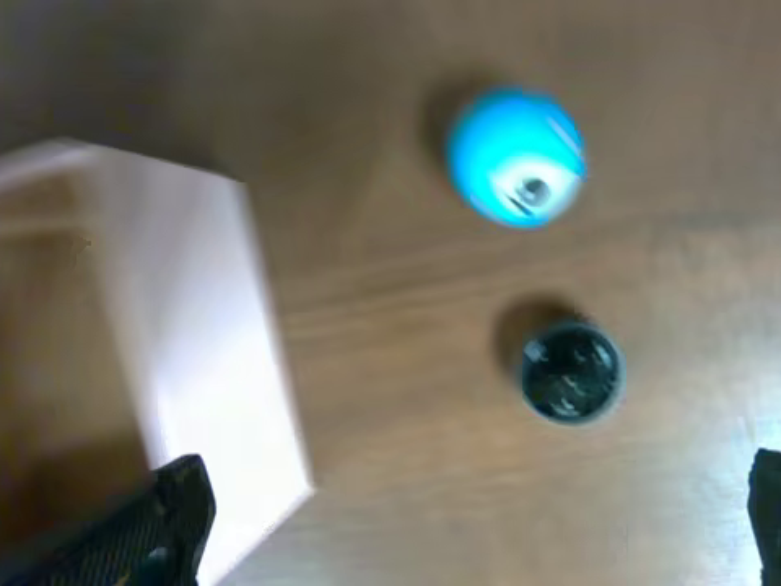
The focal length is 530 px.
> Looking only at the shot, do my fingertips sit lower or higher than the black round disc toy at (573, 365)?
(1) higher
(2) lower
2
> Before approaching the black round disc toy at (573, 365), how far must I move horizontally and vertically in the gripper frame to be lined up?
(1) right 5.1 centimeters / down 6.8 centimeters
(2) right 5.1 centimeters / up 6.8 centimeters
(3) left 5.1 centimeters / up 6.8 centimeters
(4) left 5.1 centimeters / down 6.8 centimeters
1
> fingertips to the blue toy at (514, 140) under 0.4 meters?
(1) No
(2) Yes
2
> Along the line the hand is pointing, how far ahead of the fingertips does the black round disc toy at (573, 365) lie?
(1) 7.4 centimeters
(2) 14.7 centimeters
2
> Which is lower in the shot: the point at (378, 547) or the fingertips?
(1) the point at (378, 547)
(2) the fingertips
1
